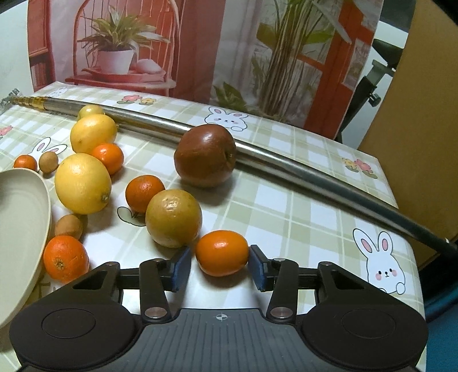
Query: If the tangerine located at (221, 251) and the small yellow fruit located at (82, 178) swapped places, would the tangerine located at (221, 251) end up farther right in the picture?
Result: no
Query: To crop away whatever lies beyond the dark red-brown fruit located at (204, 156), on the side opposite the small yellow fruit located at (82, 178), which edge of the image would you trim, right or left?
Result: right
